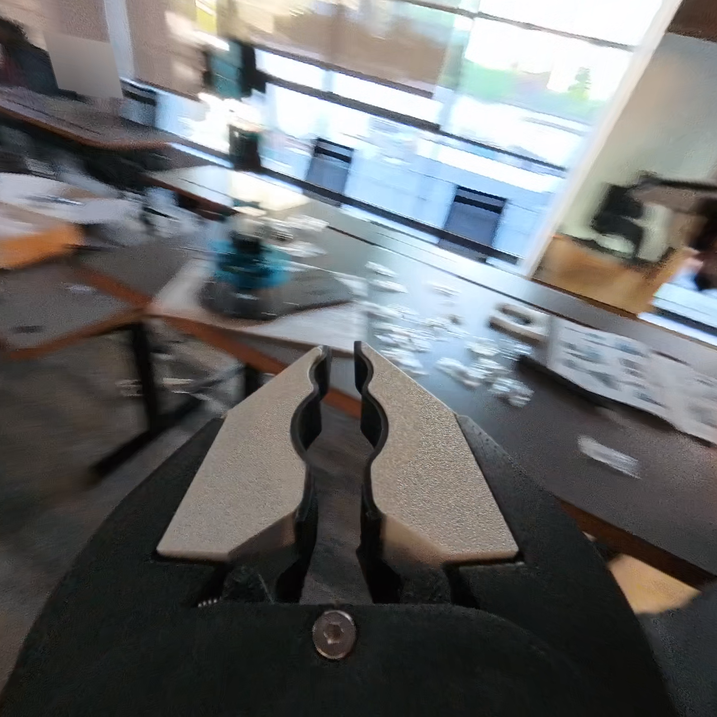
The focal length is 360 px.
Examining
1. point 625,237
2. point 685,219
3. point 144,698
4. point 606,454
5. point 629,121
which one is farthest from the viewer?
point 625,237

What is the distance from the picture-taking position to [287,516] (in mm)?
68

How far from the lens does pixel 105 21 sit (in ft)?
13.083

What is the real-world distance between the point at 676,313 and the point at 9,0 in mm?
7940

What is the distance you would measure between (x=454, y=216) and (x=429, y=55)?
171.1 centimetres

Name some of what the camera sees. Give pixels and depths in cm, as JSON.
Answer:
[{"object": "dark table", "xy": [545, 440], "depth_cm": 50.1}, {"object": "white printed box", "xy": [615, 360], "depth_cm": 73.7}]

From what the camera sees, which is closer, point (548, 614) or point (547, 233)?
point (548, 614)

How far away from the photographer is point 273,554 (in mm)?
66

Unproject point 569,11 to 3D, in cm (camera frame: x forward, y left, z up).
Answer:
(293.4, -154.0, 252.8)

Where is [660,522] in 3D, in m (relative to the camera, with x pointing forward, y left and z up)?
(0.427, -0.350, -0.194)

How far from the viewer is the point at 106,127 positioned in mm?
2621

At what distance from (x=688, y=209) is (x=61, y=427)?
78.46 inches

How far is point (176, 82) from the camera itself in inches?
166.38

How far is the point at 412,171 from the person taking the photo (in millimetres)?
3837

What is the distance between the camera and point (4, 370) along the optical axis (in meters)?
1.649

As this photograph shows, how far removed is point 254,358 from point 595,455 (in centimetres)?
48.9

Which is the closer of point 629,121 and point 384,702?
point 384,702

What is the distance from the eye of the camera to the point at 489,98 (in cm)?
333.6
